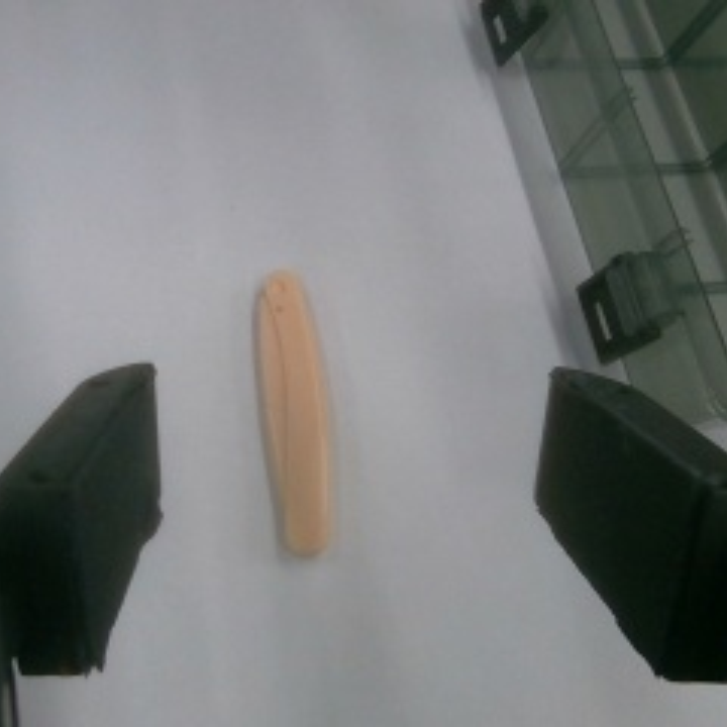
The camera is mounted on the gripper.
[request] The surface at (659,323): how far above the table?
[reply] roughly 29mm
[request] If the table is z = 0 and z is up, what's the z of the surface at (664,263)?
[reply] roughly 35mm
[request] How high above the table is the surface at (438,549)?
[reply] roughly 0mm
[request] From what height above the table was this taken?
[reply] roughly 182mm
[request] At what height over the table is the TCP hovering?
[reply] roughly 76mm
